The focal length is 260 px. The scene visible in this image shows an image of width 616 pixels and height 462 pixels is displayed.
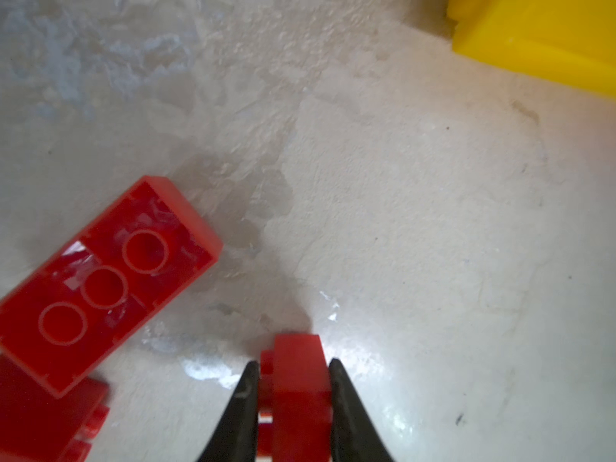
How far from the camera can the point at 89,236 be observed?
2.84 inches

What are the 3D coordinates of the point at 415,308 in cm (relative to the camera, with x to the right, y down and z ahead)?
(5.0, 3.4, 12.7)

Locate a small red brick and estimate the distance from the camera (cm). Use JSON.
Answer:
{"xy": [299, 384], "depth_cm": 8.1}

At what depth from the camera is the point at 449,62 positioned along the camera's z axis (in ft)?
0.365

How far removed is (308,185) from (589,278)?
0.160 metres

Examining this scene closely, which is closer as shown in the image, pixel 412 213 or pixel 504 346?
pixel 412 213

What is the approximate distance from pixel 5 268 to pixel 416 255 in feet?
0.536

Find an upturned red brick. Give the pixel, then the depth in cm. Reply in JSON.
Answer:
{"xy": [97, 288], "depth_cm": 7.7}

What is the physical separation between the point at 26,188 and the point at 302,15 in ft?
0.382

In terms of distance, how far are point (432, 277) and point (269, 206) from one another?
0.083 metres

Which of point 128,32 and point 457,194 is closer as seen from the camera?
point 128,32

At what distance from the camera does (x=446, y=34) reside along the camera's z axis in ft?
0.357

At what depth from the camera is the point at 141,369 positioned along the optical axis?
0.340 ft

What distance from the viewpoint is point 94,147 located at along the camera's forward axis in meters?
0.087

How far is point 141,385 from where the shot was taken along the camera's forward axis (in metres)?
0.105

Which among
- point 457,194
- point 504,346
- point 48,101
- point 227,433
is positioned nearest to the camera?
point 227,433

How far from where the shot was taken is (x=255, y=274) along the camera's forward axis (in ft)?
0.353

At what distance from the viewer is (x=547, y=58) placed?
85 mm

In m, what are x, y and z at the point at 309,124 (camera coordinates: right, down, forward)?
(0.000, -0.040, 0.103)
